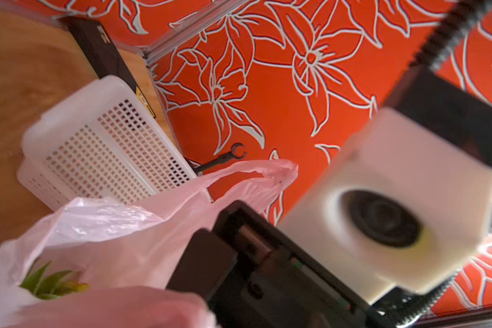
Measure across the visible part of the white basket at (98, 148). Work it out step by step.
Physical span ≈ 25.0 cm
Opposite edges: (42, 200), (154, 120)
Span in pixels = sqrt((154 - 42)^2 + (200 - 120)^2) = 138 px
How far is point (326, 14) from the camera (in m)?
0.742
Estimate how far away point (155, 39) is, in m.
0.848
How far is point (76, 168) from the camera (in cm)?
50.8
